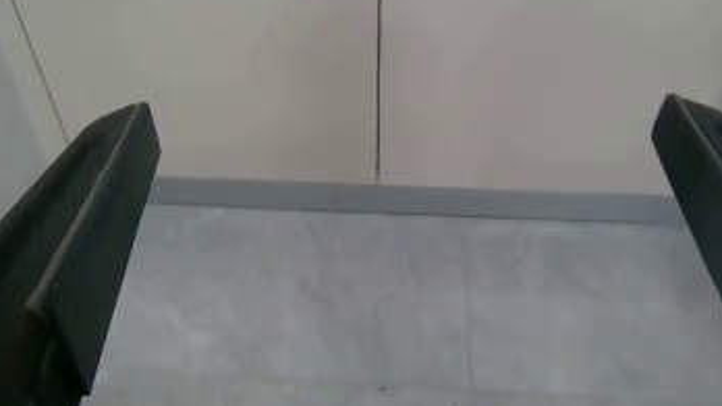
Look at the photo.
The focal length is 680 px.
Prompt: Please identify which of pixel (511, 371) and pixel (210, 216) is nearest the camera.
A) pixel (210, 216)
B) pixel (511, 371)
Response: B) pixel (511, 371)

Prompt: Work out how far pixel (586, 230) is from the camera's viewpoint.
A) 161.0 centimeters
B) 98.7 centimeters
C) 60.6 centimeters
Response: B) 98.7 centimeters

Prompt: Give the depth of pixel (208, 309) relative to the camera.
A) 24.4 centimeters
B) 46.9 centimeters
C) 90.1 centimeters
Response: C) 90.1 centimeters

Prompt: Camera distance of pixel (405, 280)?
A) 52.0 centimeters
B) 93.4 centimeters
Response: B) 93.4 centimeters

